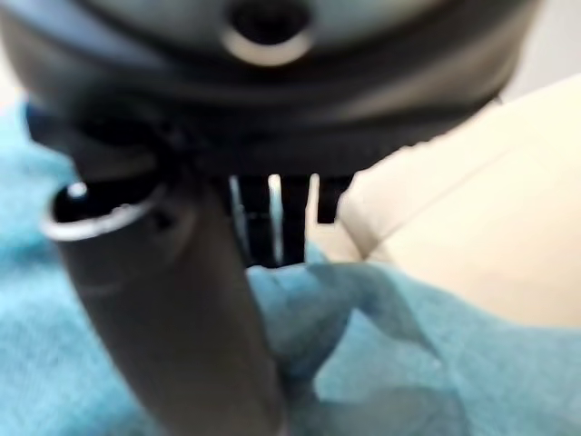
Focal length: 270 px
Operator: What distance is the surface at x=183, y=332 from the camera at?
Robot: Estimated at 6.3 centimetres.
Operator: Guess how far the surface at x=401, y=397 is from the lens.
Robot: 12.0 centimetres from the camera.
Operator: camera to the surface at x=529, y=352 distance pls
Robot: I'd say 13.3 centimetres.
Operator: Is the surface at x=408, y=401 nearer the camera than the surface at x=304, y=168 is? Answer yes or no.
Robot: no
